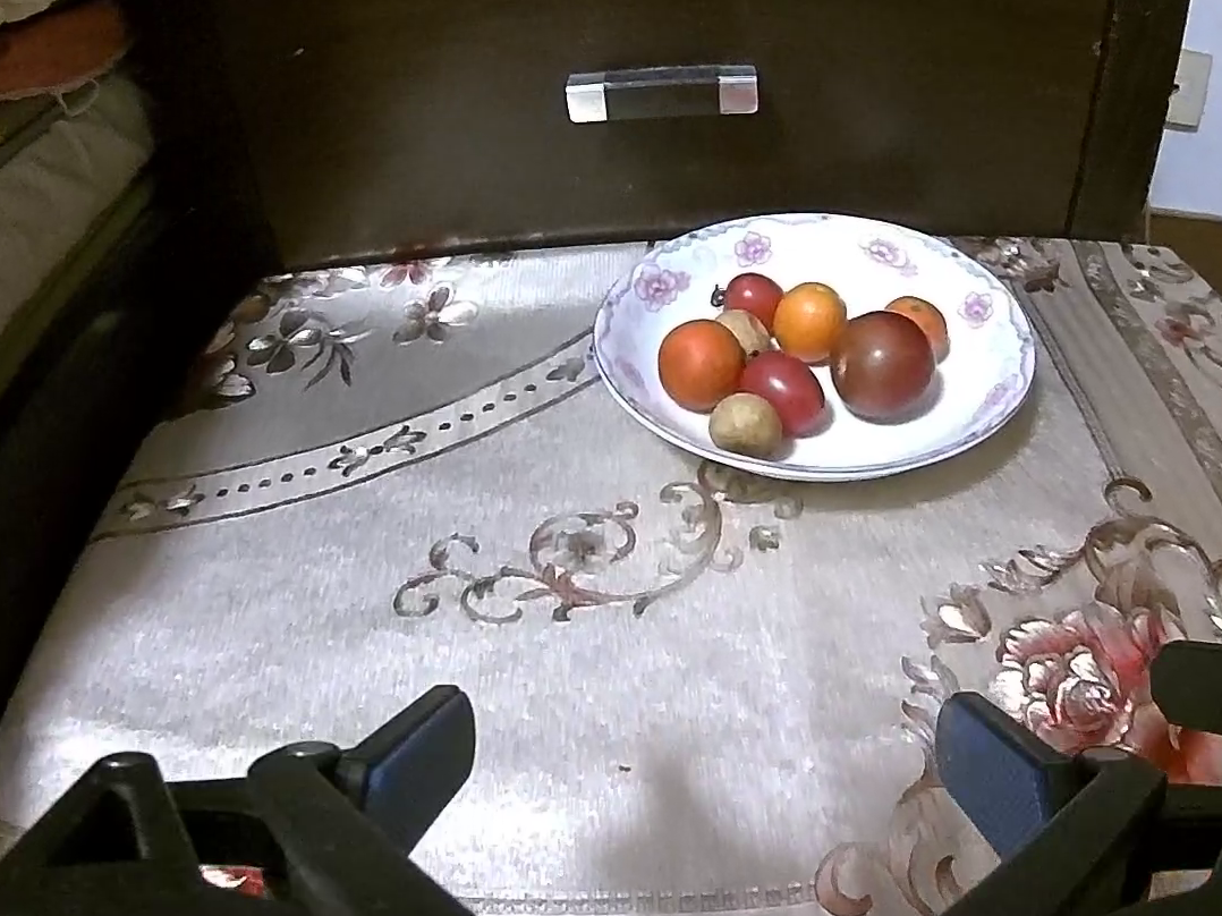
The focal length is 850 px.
Input: How far into the scene is the white floral plate near (x=991, y=310), counting from the camera? Give it in cm. Just the number.
Output: 34.4
Input: Looking at the dark red tomato near (x=884, y=365), how wide is it? Give it in cm. Just the number.
Output: 4.1
Input: camera to the dark red tomato near (x=884, y=365) distance pls
Give it in cm. Just the number.
Output: 30.8
